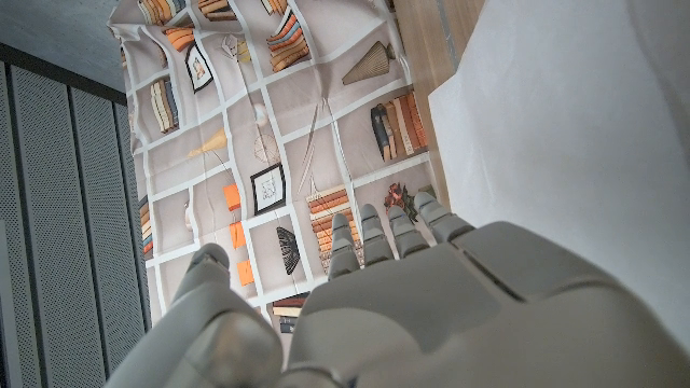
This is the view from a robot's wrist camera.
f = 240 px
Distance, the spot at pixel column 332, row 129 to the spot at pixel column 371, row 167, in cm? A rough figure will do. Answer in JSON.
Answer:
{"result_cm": 13}
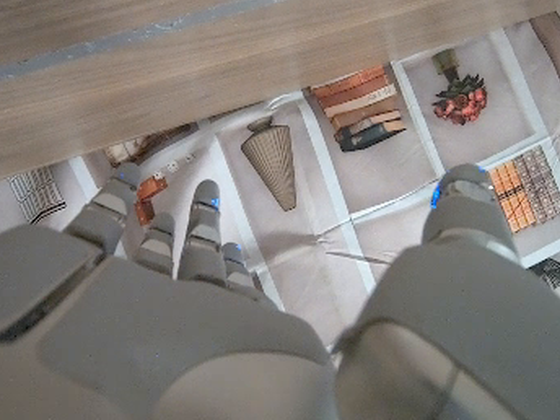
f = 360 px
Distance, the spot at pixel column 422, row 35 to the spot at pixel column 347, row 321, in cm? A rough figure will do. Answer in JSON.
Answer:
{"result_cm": 39}
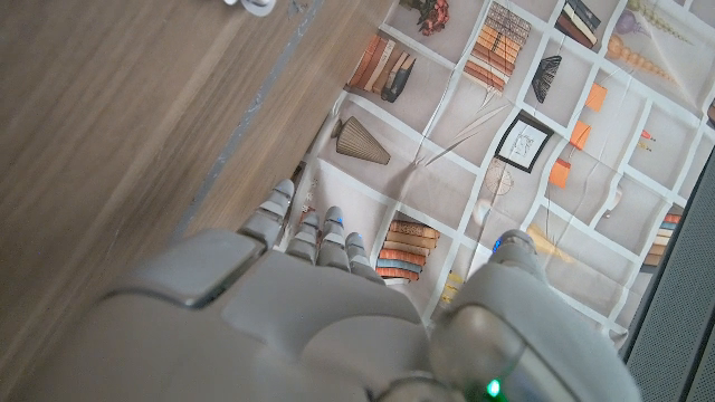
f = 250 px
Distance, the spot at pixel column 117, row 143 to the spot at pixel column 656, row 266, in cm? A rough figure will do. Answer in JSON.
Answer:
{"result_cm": 99}
